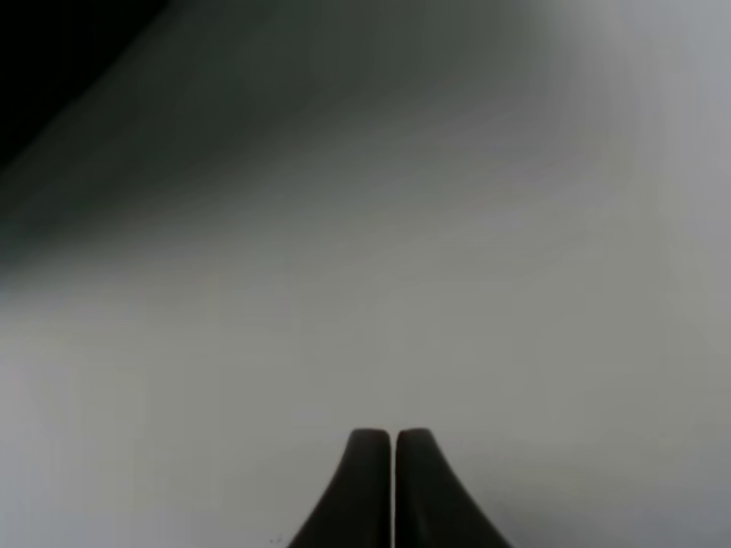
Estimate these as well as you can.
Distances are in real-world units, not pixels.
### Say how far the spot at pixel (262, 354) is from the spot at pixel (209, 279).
approximately 0.9 inches

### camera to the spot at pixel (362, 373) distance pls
approximately 6.9 inches

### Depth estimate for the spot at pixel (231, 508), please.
approximately 7.4 inches

